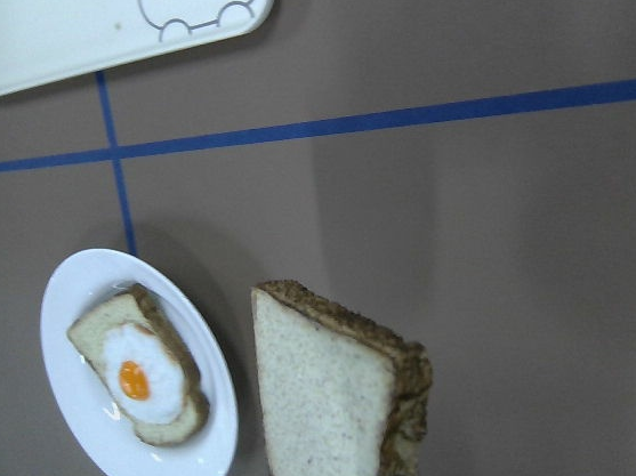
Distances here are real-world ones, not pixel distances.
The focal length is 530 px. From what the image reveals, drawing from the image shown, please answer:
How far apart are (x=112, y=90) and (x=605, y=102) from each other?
1.184 ft

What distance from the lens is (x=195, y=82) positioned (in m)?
0.389

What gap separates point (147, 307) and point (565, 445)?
31.7cm

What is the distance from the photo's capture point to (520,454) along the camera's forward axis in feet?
1.049

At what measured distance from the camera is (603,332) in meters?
0.280

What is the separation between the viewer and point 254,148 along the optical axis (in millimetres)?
374

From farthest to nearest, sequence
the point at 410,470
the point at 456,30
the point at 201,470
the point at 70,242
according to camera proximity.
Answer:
the point at 70,242, the point at 201,470, the point at 456,30, the point at 410,470

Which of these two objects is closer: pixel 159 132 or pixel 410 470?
pixel 410 470

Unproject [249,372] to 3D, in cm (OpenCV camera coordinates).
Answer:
(-5.4, 10.6, 41.8)

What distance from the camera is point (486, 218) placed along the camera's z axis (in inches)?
11.78

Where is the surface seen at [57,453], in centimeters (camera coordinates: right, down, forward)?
(-28.5, 23.6, 59.2)

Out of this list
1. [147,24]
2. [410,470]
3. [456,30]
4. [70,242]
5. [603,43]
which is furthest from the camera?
[70,242]

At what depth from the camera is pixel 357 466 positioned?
0.150 meters

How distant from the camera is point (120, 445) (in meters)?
0.493

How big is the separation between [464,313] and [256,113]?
0.193 m

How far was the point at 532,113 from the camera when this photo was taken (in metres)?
0.275

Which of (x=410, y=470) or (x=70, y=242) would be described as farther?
(x=70, y=242)

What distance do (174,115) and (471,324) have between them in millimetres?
265

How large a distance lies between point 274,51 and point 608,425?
0.302 m

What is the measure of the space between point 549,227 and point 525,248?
17 mm

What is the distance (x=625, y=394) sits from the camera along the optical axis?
0.281 m

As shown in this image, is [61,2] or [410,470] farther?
[61,2]

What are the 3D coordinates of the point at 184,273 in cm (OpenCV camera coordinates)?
(-10.8, 2.9, 43.4)
